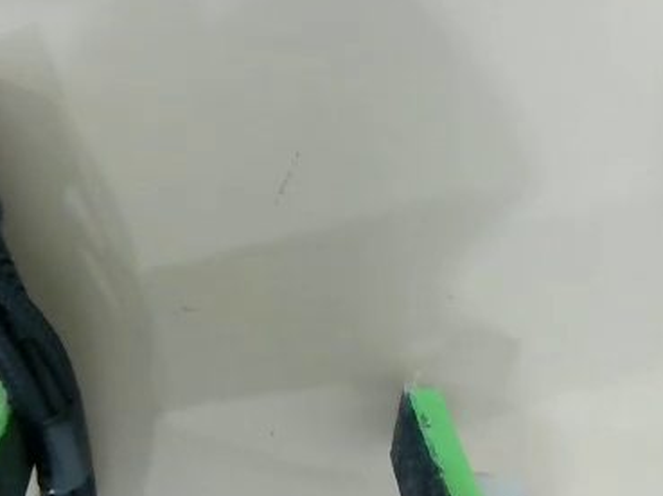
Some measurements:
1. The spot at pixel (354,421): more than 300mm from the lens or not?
No
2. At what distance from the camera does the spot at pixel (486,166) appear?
Around 133mm
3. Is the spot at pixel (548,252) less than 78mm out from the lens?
No
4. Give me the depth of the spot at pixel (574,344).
Around 154mm
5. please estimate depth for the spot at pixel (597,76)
Around 128mm
